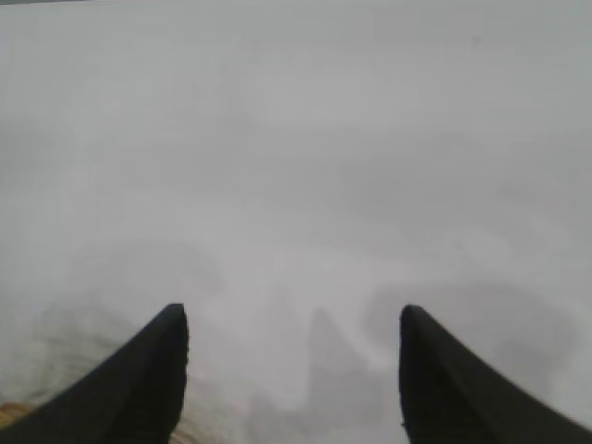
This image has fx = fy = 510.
- From the camera, how far is the spot at 369,225? Round it.
- Roughly 28 centimetres
- From the camera, how far is the spot at 556,284? Round it.
- Roughly 24 centimetres
- From the camera, how far is the spot at 403,109? Round it.
- Roughly 29 centimetres
- From the camera, how far is the spot at 270,118? Round it.
- Roughly 32 centimetres
- From the camera, how far is the spot at 244,255? Round it.
- Roughly 29 centimetres
- From the camera, how far is the spot at 60,76? Round it.
- Roughly 39 centimetres
- Depth to the spot at 82,204, please. Round it.
- Roughly 34 centimetres
- dist the spot at 82,204 to the spot at 556,284? Round it.
- Roughly 29 centimetres
